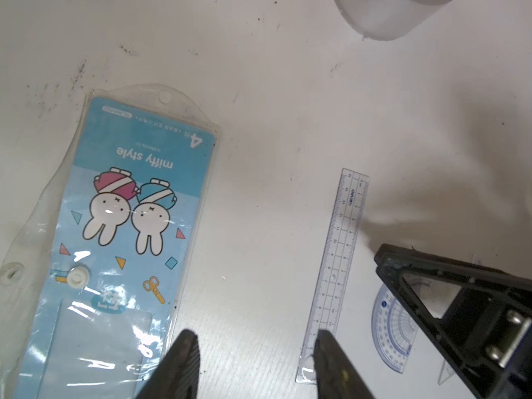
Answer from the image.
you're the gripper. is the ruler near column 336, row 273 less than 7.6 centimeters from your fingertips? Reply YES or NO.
NO.
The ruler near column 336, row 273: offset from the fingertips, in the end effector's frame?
Right 6.5 centimeters, down 6.8 centimeters, forward 10.6 centimeters.
